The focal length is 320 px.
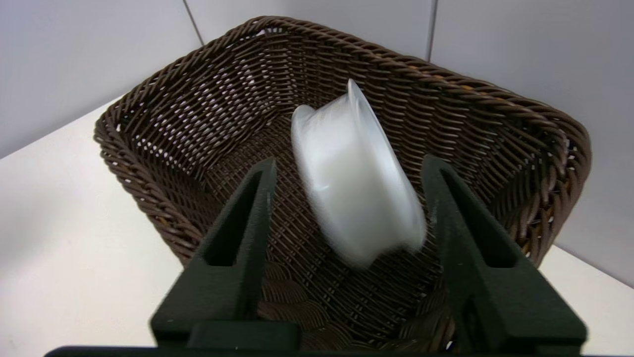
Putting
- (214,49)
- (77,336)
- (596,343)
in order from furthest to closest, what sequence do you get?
1. (214,49)
2. (77,336)
3. (596,343)

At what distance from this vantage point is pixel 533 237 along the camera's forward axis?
13.7cm

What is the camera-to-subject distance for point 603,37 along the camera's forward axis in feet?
0.49

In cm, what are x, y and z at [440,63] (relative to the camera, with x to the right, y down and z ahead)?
(8.3, -8.1, 22.1)

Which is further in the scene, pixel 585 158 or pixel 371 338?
pixel 371 338

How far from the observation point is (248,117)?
34.1 centimetres

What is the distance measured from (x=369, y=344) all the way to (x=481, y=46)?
0.654ft

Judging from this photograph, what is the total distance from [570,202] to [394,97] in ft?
0.46

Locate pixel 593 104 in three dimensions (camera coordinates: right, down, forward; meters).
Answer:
(0.145, -0.040, 0.168)

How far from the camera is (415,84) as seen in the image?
22.8 cm

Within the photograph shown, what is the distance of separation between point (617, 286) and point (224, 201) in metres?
0.31

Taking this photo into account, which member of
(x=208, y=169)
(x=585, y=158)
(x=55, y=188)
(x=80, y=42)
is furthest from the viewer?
(x=80, y=42)

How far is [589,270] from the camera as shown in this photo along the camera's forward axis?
8.96 inches

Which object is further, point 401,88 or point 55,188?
point 55,188

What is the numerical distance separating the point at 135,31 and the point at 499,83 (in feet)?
1.54

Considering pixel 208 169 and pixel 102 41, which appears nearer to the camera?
pixel 208 169

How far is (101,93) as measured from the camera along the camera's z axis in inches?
18.05

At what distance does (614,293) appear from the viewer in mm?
217

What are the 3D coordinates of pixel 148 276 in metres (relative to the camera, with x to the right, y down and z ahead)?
(-0.145, 0.081, 0.270)

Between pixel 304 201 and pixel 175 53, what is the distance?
367 millimetres

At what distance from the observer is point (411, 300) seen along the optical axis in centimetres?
22.5

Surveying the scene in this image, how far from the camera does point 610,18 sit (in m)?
0.14

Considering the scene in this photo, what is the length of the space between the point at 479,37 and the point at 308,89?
0.568ft
